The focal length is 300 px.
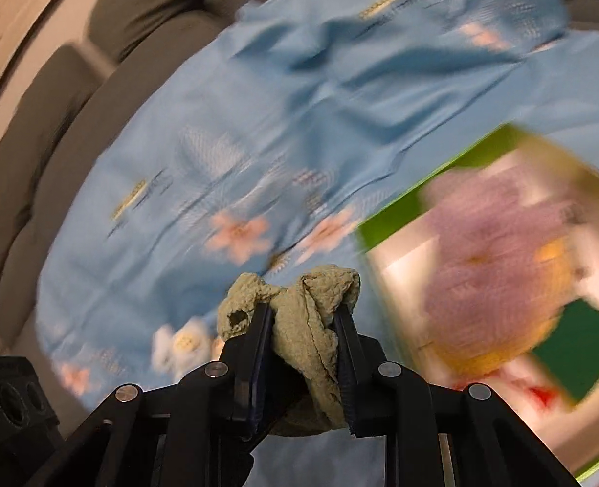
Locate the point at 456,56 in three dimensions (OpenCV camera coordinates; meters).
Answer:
(0.256, -0.301, 0.373)

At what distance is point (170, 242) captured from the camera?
45.5cm

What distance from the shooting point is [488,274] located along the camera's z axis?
0.153 m

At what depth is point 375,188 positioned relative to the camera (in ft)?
1.477

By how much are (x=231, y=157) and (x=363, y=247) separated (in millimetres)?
246

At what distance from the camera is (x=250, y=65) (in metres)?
0.397

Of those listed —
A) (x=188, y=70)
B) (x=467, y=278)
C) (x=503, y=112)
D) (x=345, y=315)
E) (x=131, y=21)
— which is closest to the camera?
(x=345, y=315)

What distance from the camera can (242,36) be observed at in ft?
1.266

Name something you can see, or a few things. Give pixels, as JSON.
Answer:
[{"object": "dark green square", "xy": [583, 351]}]

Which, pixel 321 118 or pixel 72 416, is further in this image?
pixel 72 416

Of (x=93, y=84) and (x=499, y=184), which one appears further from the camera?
(x=93, y=84)

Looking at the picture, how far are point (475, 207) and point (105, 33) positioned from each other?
85.4 centimetres

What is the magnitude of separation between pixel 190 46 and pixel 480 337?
64.4cm

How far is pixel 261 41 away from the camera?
15.59 inches

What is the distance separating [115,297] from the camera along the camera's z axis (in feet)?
1.640

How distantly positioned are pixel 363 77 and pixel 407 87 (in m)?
0.076

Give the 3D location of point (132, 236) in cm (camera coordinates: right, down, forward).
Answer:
(-28.5, -1.0, 46.0)

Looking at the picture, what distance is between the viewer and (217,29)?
0.491m
